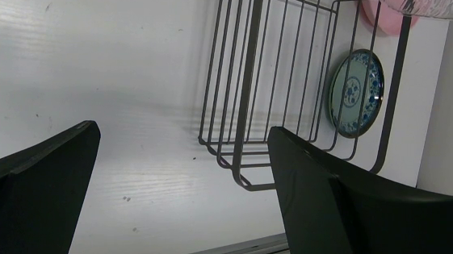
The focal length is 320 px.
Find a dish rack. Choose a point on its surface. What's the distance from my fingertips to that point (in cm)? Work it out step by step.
Where the fingertips would meet: pixel (181, 130), depth ≈ 14.9 cm
Dish rack: pixel (290, 18), depth ≈ 43.5 cm
Forward = object depth - fingertip depth = 43.5 - 14.9 = 28.6 cm
Right of the fingertips ≈ 13.7 cm
Down from the fingertips ≈ -12.1 cm
Total distance = √(forward² + right² + down²) = √(28.6² + 13.7² + (-12.1)²) = 33.9 cm
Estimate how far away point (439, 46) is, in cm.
69.3
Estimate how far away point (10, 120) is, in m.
0.277
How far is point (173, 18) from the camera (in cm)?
34.4
